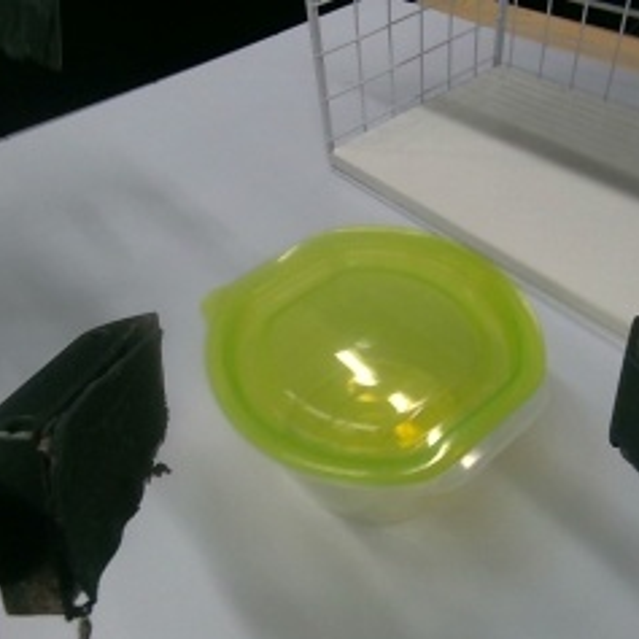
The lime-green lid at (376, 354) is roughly 4.0 inches across.
